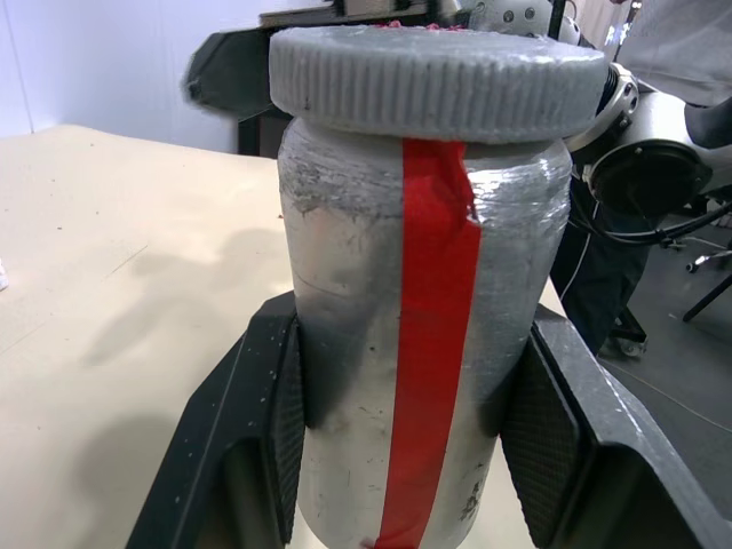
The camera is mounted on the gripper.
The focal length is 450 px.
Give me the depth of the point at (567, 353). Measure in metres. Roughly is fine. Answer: 0.07
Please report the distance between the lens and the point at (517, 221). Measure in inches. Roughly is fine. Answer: 2
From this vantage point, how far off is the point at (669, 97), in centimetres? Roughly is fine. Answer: 27
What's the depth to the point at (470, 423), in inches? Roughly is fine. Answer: 3
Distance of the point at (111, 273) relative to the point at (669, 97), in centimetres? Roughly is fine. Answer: 41
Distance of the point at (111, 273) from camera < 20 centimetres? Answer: No.
